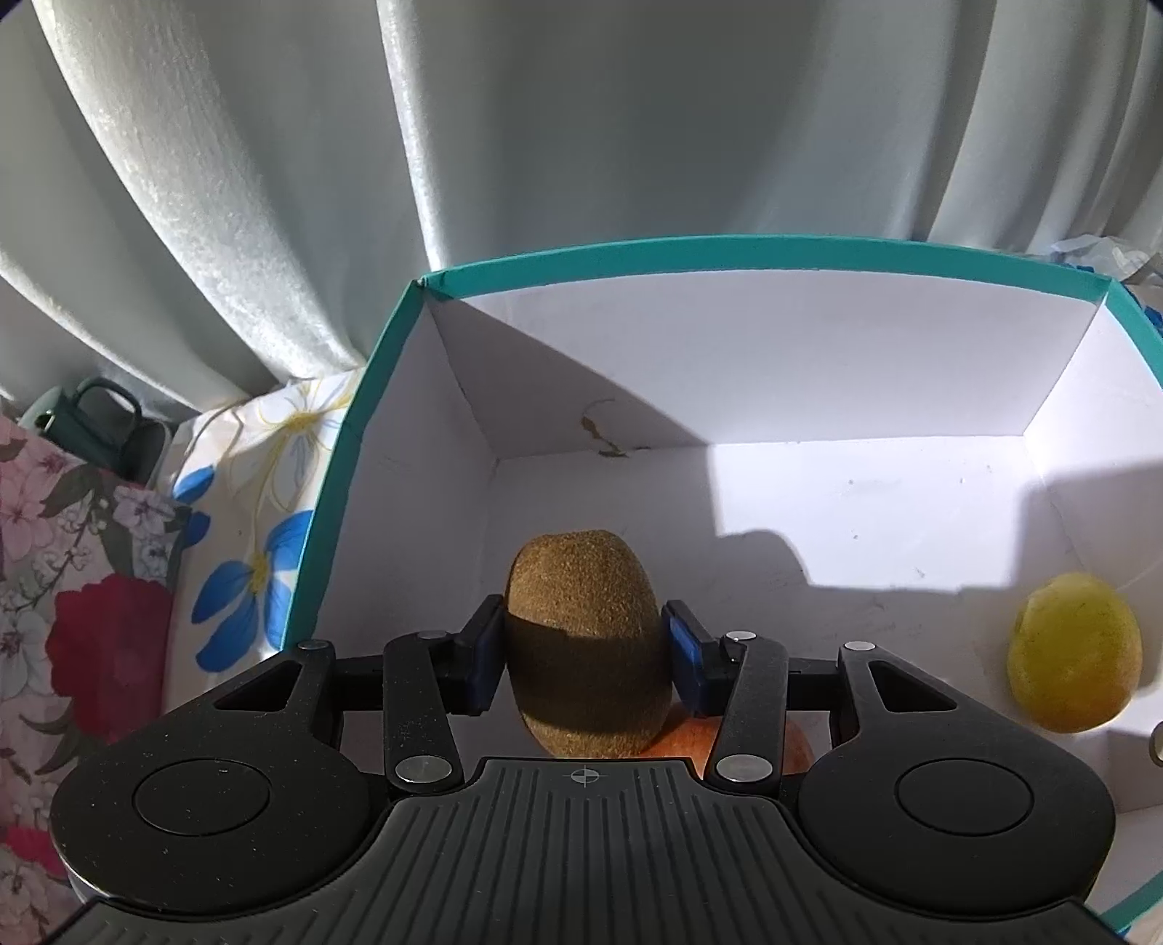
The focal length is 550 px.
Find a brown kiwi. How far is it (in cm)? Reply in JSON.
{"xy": [586, 626], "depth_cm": 12.1}
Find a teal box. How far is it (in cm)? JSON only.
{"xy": [727, 251], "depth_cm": 15.9}
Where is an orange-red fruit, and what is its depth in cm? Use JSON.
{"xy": [698, 742], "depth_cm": 11.9}
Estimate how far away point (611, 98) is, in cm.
21.1
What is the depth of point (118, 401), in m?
0.305
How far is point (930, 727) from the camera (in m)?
0.062
